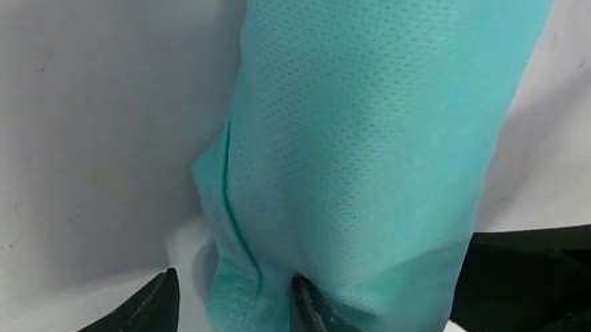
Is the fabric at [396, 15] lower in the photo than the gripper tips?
no
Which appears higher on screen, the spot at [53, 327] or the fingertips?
the fingertips
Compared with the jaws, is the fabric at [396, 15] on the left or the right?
right
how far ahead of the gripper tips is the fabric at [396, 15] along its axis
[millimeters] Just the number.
21
